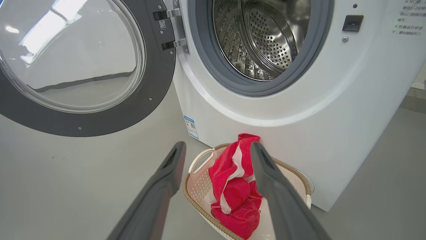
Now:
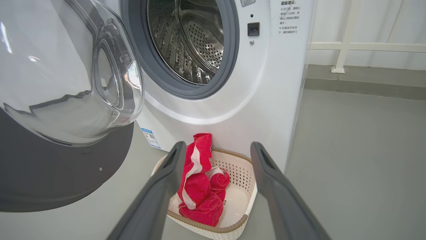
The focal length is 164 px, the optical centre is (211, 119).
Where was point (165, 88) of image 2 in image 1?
[218, 79]
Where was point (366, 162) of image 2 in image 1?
out of view
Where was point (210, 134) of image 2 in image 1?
[258, 137]
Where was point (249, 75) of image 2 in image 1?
[328, 79]
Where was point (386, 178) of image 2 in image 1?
out of view
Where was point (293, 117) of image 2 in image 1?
[376, 140]
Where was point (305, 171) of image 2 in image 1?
[360, 202]
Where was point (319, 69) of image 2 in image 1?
hidden
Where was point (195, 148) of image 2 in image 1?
[238, 148]
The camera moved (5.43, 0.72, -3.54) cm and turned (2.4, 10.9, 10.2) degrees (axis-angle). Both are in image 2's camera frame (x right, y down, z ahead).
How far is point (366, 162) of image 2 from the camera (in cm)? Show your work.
Match in image 1: out of view, so can't triangulate
Depth by eye ≈ 54.7 cm
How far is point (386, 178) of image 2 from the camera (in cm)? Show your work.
Match in image 1: out of view, so can't triangulate
Depth by eye ≈ 48.7 cm
